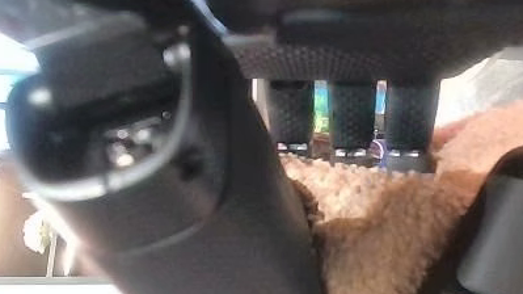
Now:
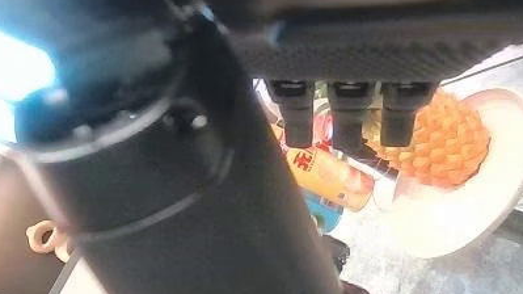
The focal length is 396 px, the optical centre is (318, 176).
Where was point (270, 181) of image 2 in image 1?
on the gripper
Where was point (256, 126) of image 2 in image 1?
on the gripper
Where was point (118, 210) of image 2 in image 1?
on the gripper
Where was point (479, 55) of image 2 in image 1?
on the gripper
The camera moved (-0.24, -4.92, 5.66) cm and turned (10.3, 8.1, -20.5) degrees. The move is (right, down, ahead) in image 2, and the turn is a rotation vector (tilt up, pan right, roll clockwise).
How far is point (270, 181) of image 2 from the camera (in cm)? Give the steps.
Match in image 1: it moves with the camera, so can't triangulate
Depth ≈ 7.9 cm
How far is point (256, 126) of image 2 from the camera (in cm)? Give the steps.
Match in image 1: it moves with the camera, so can't triangulate
Depth ≈ 7.5 cm
